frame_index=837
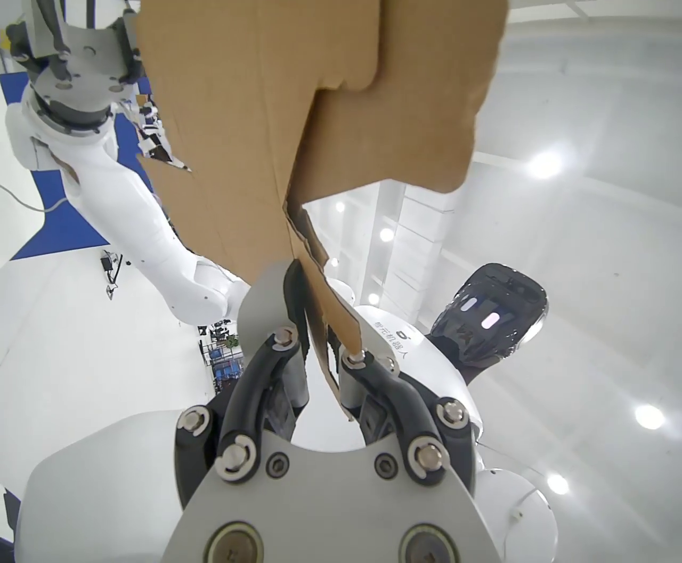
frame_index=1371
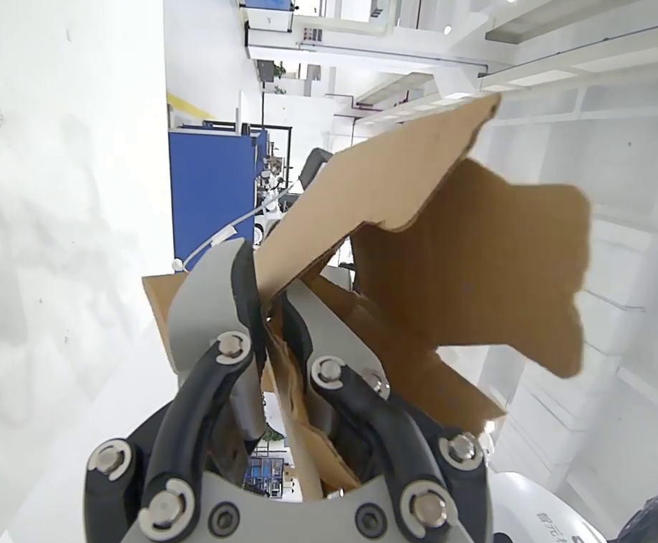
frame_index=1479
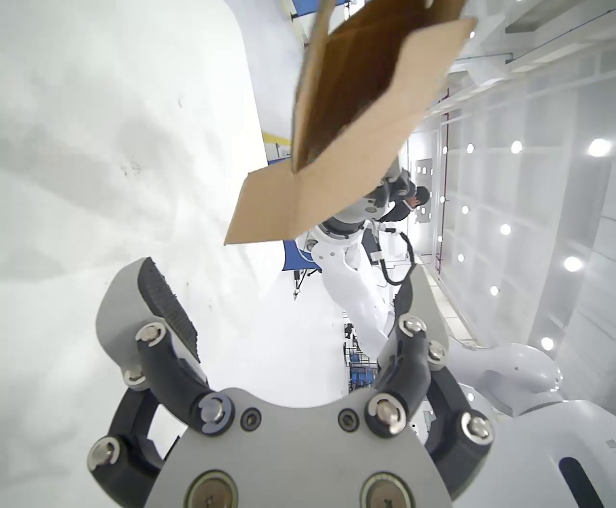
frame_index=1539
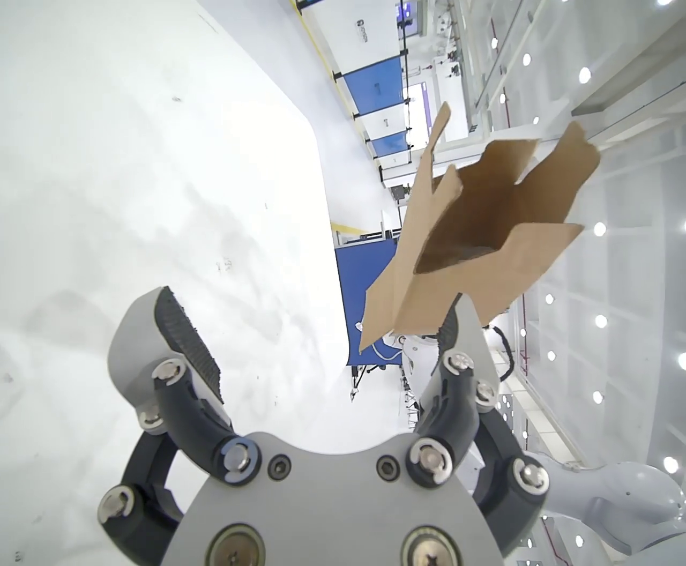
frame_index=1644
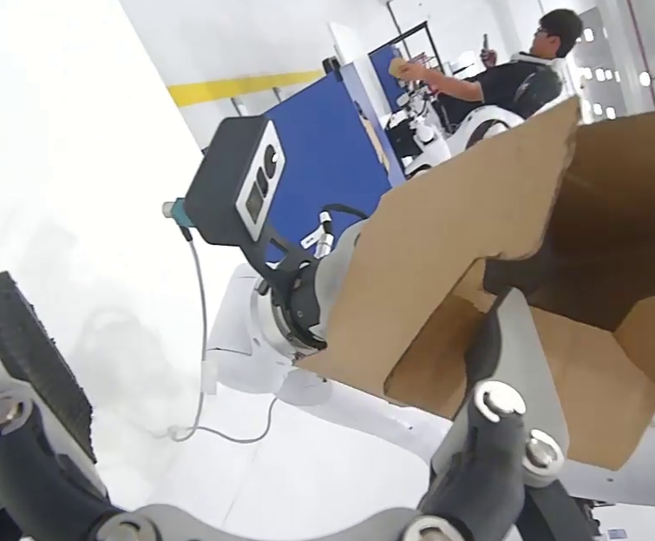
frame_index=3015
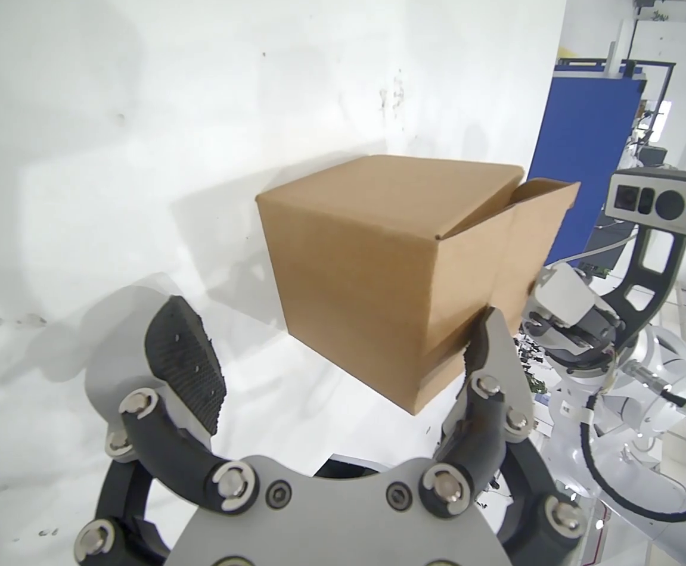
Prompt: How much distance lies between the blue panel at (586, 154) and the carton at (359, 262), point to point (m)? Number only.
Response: 1.06

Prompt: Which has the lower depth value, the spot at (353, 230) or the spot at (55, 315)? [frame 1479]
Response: spot at (55, 315)

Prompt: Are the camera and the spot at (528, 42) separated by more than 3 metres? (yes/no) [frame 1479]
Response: Yes.

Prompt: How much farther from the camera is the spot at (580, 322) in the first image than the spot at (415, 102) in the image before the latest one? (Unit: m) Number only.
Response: 1.10

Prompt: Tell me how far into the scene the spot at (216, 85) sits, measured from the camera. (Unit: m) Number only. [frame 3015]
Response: 0.09

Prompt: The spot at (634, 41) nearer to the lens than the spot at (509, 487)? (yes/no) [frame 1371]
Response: No.

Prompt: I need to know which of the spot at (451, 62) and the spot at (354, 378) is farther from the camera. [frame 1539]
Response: spot at (451, 62)

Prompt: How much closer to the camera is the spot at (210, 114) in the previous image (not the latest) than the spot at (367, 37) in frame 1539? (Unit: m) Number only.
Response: 1.13

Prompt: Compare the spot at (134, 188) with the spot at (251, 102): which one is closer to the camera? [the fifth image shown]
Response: spot at (134, 188)

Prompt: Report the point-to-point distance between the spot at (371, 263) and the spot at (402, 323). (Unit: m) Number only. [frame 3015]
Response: 0.02

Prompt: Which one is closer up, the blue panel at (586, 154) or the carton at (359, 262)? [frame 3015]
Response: carton

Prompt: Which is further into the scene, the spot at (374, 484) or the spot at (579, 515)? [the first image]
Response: spot at (579, 515)

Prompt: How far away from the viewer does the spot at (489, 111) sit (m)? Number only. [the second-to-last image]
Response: 2.26

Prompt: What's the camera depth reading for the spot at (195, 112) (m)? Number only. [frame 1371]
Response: 3.36

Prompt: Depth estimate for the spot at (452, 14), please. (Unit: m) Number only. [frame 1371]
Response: 5.83

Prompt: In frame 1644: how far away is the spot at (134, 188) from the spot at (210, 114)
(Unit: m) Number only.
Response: 1.70

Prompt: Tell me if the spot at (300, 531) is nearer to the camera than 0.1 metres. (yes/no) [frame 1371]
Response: Yes.

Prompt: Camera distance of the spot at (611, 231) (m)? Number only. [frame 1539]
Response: 4.45

